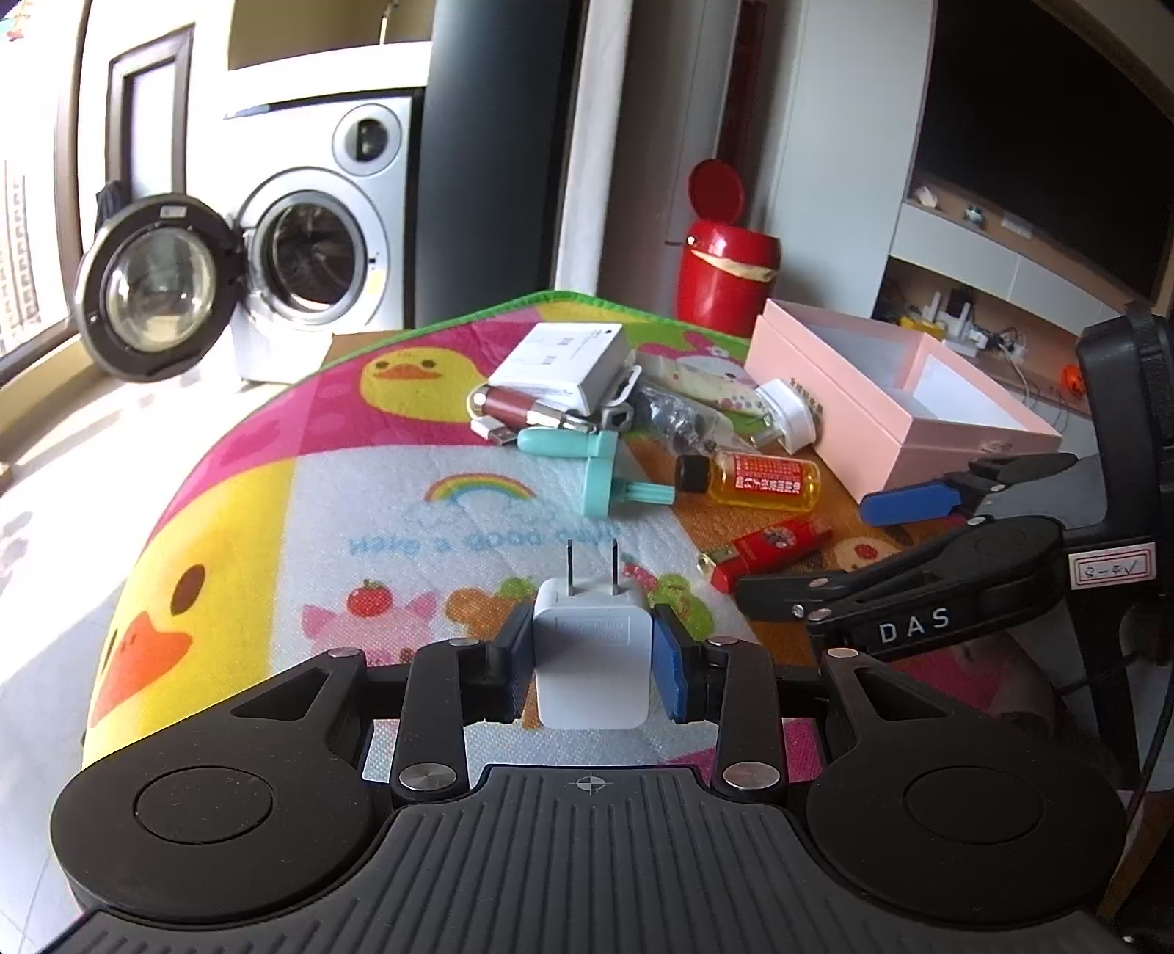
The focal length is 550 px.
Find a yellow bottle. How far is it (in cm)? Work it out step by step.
Position in the image: (731, 478)
Edge pixels: (745, 505), (751, 454)
Size in the image = √((751 - 745)² + (505 - 454)²) = 51 px
True size ≈ 2.7 cm
Depth = focal length · true size / size in the image = 550 · 2.7 / 51 = 29.1 cm
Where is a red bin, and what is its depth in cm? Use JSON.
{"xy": [727, 263], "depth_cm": 121.5}
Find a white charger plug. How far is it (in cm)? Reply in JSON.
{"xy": [593, 630], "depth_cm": 13.0}
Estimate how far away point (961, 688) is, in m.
0.20
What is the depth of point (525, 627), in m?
0.12
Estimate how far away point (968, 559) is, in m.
0.14
